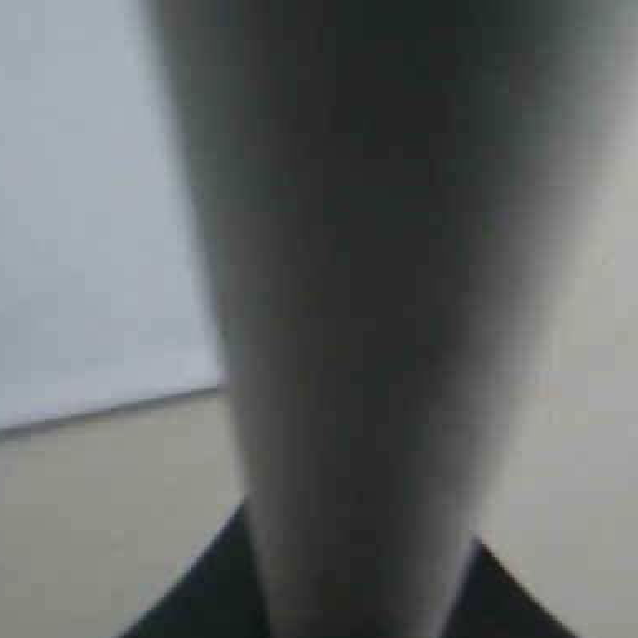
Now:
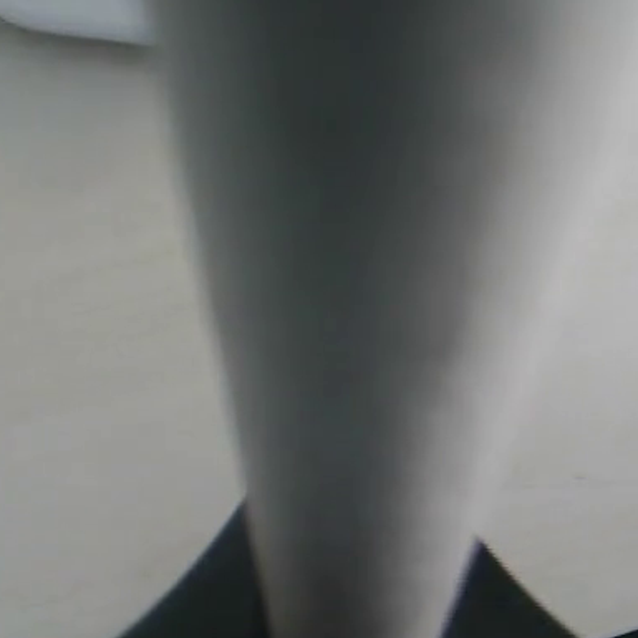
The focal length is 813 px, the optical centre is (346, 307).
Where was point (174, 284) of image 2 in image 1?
[74, 605]
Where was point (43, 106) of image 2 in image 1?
out of view
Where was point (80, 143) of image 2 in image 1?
out of view
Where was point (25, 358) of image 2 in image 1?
out of view
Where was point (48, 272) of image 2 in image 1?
out of view
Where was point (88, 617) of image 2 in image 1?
out of view
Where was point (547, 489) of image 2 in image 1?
out of view
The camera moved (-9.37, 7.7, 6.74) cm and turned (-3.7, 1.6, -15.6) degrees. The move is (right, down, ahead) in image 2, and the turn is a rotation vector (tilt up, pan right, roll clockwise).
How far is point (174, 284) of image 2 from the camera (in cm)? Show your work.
Match in image 1: (74, 605)
Lens distortion: small
Corrected for the turn = (74, 605) rotated by (3.7, -1.6, 15.6) degrees = (-9, 465)
Disparity in x = -9 - 174 = -183 px
Pixels from centre = -9 - 346 = -355 px
Depth = (focal length × move right - pixels from centre × move ahead) / disparity = (813 × (-9.37) - (-355) × 6.74) / (-183) = (-7617.81 - (-2392.7)) / (-183) = -5225.11 / (-183) = 28.6 cm
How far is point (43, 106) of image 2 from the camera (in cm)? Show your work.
Match in image 1: out of view, so can't triangulate
Estimated depth ≈ 28.0 cm
